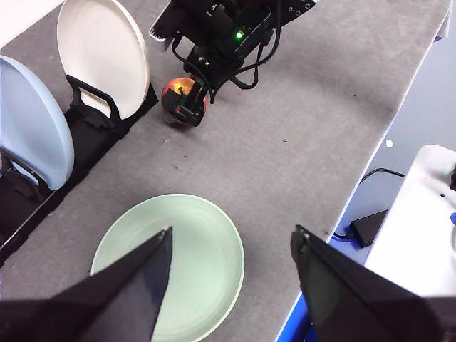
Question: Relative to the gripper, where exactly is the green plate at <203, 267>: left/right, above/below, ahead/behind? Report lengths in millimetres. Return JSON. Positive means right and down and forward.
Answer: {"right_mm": -40, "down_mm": 201, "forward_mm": 247}

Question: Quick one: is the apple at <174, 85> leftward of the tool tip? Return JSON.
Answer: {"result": true}

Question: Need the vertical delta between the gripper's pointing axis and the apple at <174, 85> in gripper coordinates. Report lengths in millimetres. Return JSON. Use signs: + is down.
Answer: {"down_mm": -17}

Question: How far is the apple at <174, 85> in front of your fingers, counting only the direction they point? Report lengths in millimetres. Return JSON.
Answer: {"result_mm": 432}

